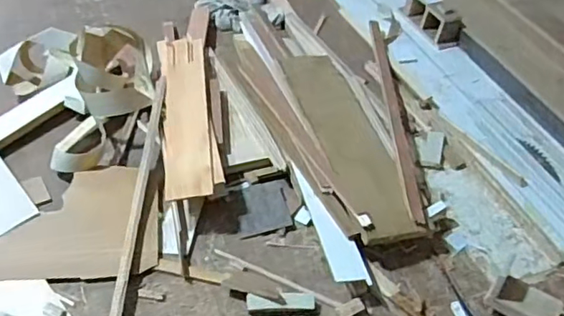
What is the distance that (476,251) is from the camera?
789mm

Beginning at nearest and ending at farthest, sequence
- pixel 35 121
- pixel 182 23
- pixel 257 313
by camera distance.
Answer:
pixel 257 313 < pixel 35 121 < pixel 182 23

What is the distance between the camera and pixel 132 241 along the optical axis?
2.334 feet

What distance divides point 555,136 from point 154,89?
66.3 centimetres

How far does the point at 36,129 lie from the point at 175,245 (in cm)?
31.8

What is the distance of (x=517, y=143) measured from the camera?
0.940m

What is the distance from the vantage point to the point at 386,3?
1.191 m

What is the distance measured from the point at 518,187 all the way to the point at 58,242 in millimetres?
677

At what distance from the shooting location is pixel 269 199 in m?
0.805

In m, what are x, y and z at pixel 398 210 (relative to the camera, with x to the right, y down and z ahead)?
(0.155, 0.071, 0.758)

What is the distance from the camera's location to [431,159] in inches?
35.54

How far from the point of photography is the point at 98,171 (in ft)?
2.627

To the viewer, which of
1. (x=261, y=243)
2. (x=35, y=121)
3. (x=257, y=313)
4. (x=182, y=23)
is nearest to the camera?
(x=257, y=313)

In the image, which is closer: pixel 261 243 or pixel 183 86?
pixel 261 243

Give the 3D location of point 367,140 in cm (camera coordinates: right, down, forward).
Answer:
(13.0, -2.7, 86.7)

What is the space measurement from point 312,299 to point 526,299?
25.9 centimetres

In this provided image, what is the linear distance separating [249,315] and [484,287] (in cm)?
30.8

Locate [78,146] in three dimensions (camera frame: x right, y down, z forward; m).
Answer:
(-0.307, -0.018, 0.826)

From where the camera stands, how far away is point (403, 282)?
2.427 ft

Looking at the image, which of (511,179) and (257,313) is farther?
(511,179)

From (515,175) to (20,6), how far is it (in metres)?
0.985

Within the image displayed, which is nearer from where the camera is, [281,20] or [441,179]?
[441,179]

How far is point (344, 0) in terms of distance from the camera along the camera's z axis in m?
1.229
